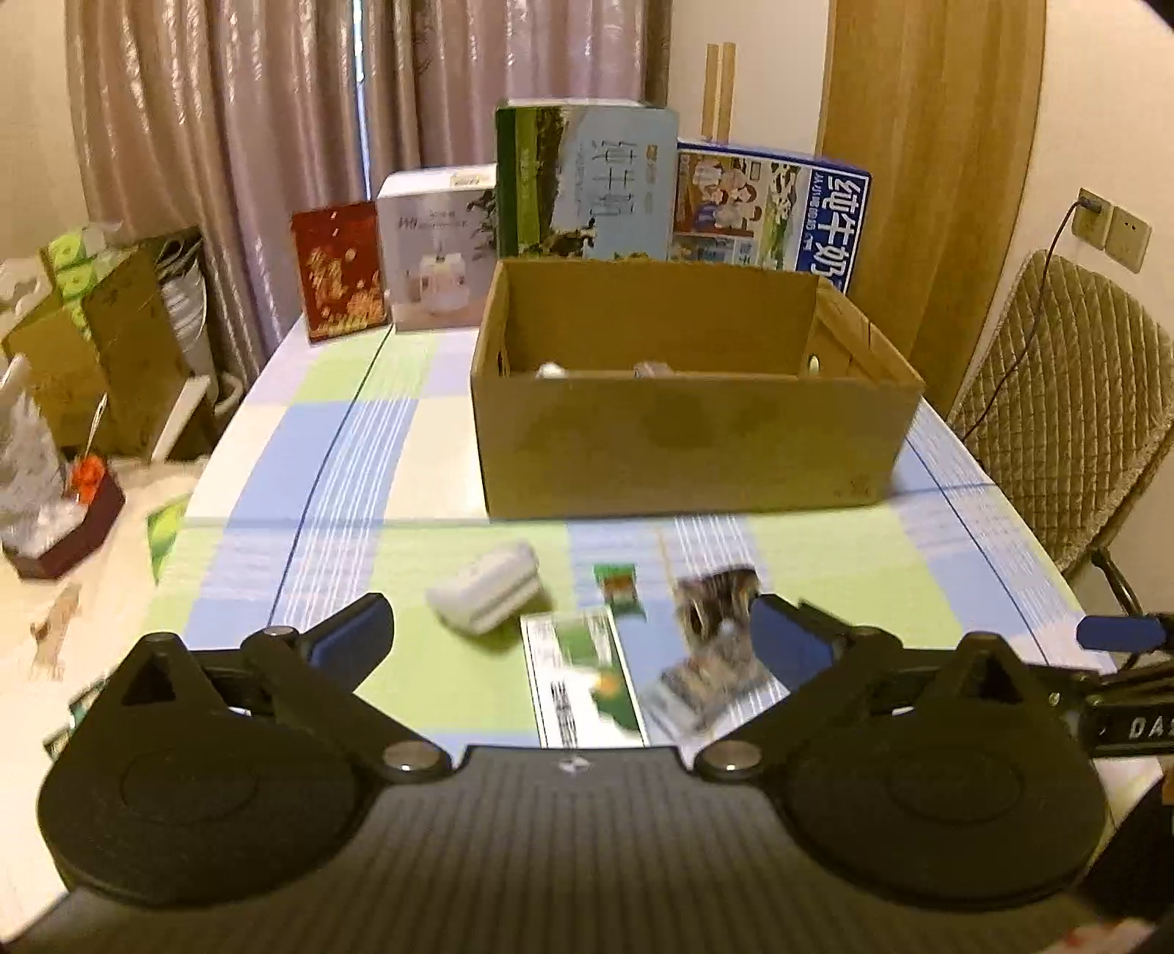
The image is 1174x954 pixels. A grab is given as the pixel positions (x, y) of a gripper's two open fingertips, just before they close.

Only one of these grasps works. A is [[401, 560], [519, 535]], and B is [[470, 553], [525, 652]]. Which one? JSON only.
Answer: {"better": "B", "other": "misses"}

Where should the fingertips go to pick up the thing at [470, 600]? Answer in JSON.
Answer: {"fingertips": [[426, 623], [548, 579]]}

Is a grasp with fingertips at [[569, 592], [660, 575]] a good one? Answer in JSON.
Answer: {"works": true}

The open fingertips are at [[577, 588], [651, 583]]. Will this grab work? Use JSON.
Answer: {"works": true}

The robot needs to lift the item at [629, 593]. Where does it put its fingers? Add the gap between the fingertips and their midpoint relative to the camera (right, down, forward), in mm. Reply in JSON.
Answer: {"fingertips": [[580, 590], [649, 585]], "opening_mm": 48, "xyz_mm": [30, 86, 375]}

